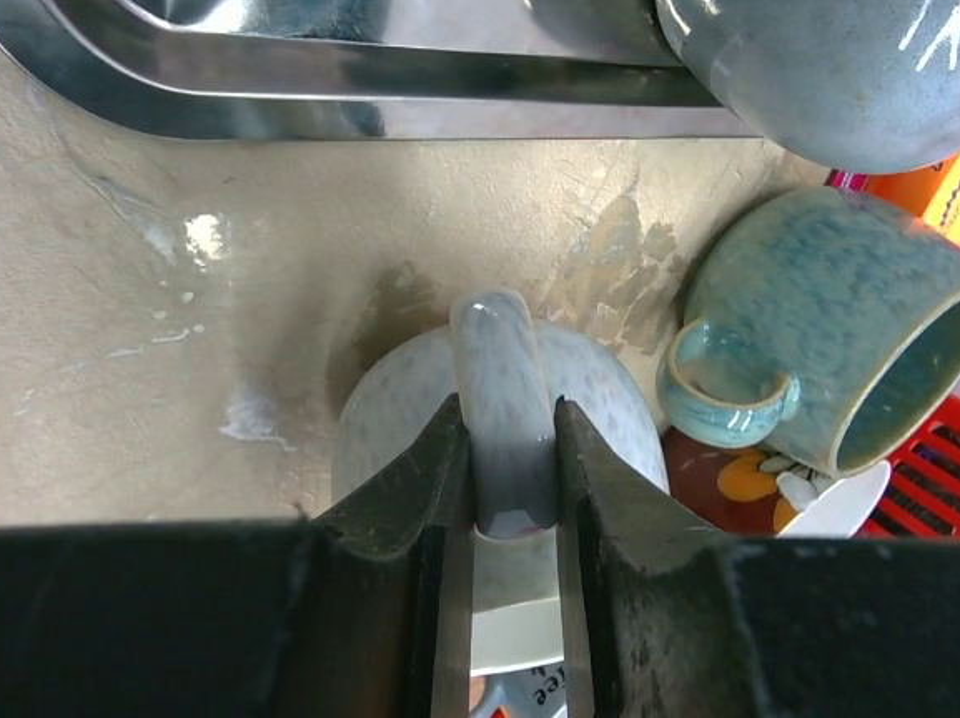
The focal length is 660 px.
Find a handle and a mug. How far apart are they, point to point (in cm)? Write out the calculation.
Handle: at (704, 406), depth ≈ 21.5 cm
Mug: at (837, 318), depth ≈ 22.3 cm
Offset in the image plane ≈ 5.6 cm
Depth offset = 22.3 - 21.5 = 0.8 cm
Straight-line distance = √(offset in the image plane² + depth offset²) = √(5.6² + 0.8²) = 5.7 cm
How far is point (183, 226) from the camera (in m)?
0.15
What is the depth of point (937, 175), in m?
0.27
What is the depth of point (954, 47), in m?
0.13
